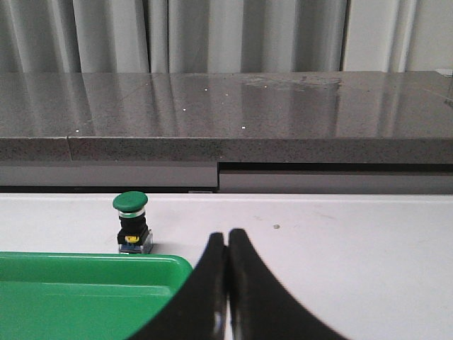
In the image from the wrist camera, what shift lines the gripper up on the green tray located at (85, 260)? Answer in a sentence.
Slide 0.152 m left and 0.158 m down.
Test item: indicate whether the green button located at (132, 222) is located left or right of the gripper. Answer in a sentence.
I'm going with left.
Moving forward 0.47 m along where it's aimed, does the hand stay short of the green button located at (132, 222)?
No.
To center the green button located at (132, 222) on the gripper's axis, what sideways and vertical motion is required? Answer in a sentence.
Move the gripper 0.107 m left and 0.129 m down.
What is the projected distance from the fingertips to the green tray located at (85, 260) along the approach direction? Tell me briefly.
0.214 m from the fingertips.
